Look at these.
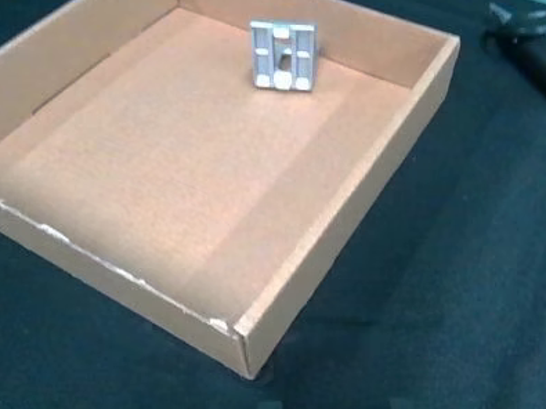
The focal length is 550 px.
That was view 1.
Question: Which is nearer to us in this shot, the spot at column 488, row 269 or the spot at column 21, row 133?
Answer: the spot at column 488, row 269

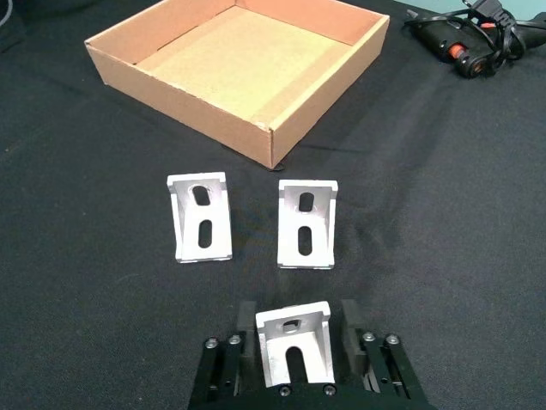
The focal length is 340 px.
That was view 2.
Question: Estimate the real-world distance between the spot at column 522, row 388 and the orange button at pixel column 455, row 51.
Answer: ~0.305m

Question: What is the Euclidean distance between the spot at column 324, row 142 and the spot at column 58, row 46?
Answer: ~0.312m

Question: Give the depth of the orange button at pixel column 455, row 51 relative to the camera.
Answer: ~0.340m

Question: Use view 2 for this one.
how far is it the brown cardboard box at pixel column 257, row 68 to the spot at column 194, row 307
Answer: ~0.243m

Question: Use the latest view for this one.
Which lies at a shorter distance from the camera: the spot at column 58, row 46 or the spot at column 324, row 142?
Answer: the spot at column 324, row 142

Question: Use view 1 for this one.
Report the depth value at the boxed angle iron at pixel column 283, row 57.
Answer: ~0.307m

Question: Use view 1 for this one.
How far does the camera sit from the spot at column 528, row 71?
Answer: ~0.326m

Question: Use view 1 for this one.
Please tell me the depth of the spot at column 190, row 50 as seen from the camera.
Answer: ~0.354m

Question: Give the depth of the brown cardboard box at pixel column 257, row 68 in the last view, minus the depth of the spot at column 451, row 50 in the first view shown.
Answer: 0.056m

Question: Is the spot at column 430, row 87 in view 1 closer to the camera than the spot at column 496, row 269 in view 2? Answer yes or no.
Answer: no

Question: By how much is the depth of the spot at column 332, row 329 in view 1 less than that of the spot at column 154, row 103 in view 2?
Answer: 0.070m

